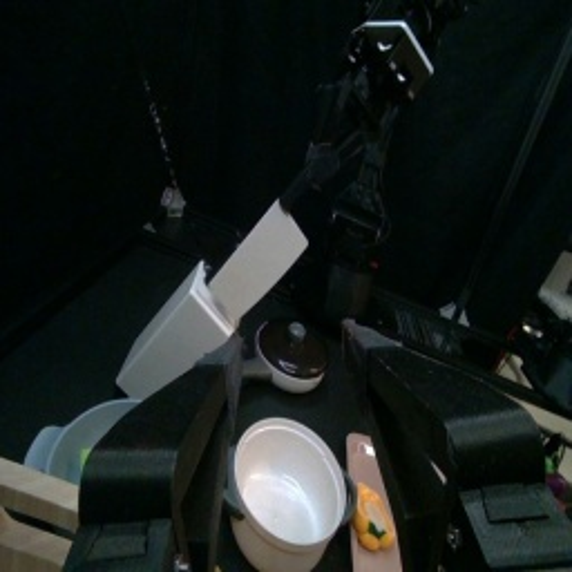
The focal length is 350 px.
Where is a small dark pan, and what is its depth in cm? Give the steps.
Position in the image: (293, 349)
Endpoints: (256, 343), (325, 368)
Span in the image = √((325 - 256)² + (368 - 343)²) = 73 px
True span ≈ 11.5 cm
Distance = focal length · true span / span in the image = 350 · 11.5 / 73 = 55.1 cm
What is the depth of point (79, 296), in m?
0.570
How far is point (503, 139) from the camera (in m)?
0.880
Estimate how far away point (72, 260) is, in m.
0.580
